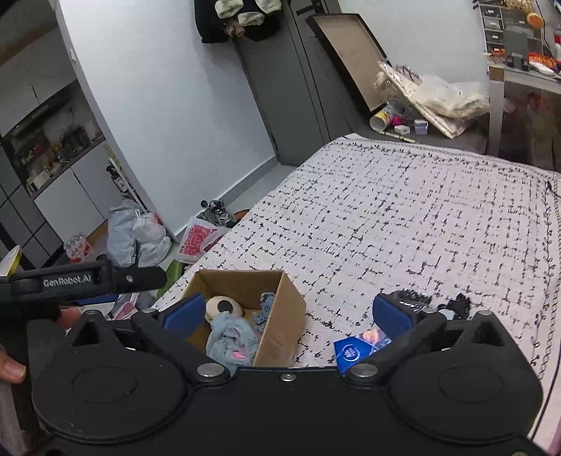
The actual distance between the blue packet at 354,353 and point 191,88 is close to 60.6 inches.
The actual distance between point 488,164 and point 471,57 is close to 23.9 inches.
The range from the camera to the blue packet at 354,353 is 11.1 inches.
